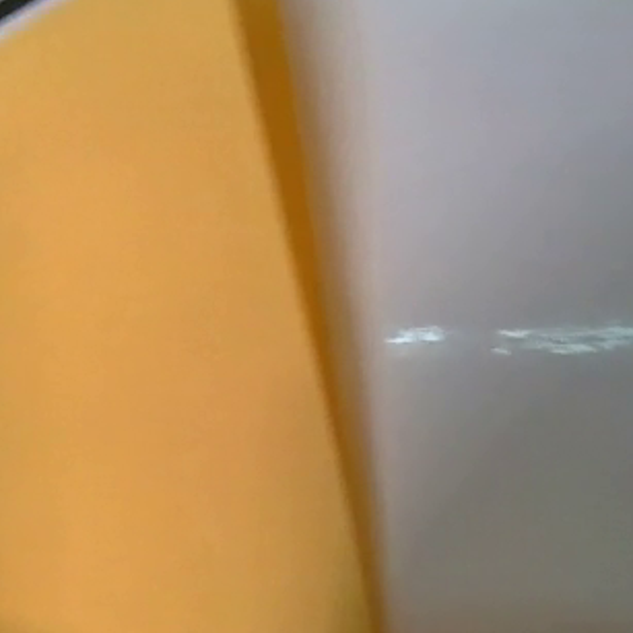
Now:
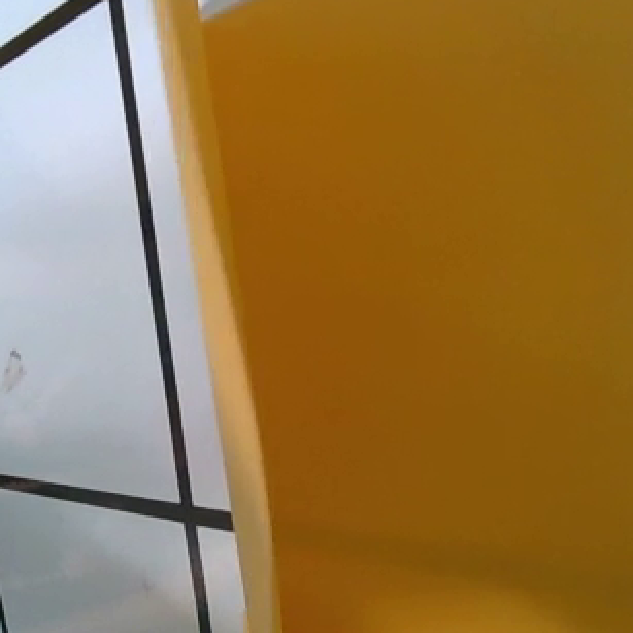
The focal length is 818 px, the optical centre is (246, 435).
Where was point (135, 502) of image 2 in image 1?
out of view
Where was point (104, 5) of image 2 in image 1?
out of view
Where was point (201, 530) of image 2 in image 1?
out of view
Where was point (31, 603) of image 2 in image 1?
out of view
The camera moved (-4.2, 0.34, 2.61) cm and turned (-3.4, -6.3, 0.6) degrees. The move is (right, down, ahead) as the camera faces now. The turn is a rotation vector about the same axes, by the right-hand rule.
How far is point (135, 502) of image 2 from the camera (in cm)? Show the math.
Match in image 1: out of view, so can't triangulate
Estimated depth ≈ 17.6 cm
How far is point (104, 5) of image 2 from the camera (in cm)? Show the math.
Match in image 1: out of view, so can't triangulate
Estimated depth ≈ 14.9 cm
